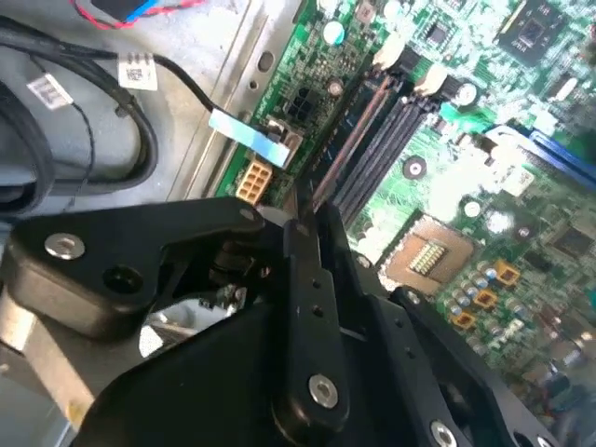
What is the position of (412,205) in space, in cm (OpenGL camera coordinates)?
(5.9, 0.9, -18.8)

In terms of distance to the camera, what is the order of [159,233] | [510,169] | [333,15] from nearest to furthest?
[159,233]
[333,15]
[510,169]

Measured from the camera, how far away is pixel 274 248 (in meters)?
0.11

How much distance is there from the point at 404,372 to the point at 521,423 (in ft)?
0.10

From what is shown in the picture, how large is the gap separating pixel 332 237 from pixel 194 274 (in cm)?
5.3

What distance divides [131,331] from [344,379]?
0.131ft

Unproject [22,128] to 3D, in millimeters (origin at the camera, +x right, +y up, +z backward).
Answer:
(-109, 38, -144)

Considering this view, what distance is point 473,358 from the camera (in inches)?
3.84

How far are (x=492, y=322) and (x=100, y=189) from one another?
9.30 inches

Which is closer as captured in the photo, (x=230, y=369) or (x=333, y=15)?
(x=230, y=369)

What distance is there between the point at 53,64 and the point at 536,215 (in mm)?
244

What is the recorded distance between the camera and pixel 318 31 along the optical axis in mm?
149

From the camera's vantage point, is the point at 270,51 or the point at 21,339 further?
the point at 270,51

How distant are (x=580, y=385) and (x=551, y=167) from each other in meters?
0.13

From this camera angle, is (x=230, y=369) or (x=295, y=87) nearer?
(x=230, y=369)

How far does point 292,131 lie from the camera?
0.16 m

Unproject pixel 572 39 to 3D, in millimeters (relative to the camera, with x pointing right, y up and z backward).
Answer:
(116, 77, -154)

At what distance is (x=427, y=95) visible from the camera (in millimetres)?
148

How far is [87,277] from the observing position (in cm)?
6.4

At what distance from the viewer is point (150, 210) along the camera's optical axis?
89mm

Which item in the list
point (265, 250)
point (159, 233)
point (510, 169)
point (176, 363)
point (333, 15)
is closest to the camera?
point (176, 363)

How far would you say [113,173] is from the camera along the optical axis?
0.19 m

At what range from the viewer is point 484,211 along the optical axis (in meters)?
0.19
